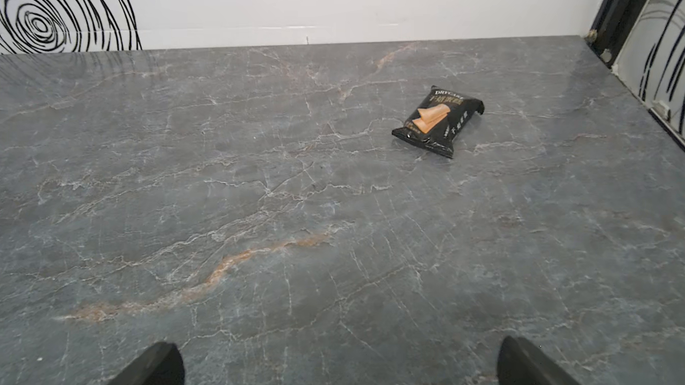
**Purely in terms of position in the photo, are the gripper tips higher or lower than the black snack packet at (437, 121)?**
lower

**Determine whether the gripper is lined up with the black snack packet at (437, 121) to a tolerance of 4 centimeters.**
no

